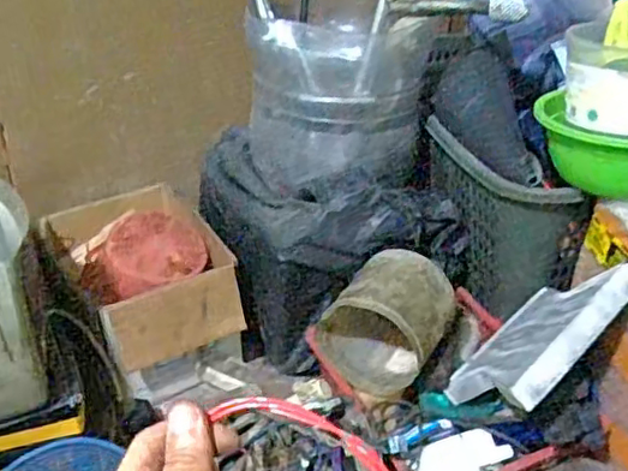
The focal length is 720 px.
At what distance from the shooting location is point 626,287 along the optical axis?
2.470 feet

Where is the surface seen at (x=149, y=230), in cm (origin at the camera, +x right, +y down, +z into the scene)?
(-24.4, -0.8, 107.2)

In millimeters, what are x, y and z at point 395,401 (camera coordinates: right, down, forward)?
(104, 212, 917)

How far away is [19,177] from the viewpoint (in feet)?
3.419

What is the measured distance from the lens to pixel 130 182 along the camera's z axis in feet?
3.742

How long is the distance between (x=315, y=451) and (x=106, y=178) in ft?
1.939

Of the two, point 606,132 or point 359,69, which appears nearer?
point 606,132

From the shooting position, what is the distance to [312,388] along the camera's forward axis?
85.2cm

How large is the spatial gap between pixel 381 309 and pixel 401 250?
0.109m

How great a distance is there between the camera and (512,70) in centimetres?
97.9

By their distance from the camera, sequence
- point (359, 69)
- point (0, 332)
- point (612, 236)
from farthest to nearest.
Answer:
point (359, 69)
point (612, 236)
point (0, 332)

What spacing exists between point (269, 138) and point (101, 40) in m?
0.295

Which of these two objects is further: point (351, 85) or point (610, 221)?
point (351, 85)

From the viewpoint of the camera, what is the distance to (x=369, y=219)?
971mm

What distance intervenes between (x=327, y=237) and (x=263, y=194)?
12.9 cm

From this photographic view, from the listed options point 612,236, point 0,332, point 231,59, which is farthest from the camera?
point 231,59

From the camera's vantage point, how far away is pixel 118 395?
0.954m

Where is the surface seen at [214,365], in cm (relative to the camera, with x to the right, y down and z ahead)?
(-13.9, 18.2, 100.8)

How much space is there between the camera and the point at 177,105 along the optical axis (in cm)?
114.3

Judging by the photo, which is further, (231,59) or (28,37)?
(231,59)

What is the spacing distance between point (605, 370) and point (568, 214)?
19.6cm

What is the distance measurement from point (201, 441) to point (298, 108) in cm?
73.9

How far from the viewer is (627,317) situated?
31.90 inches
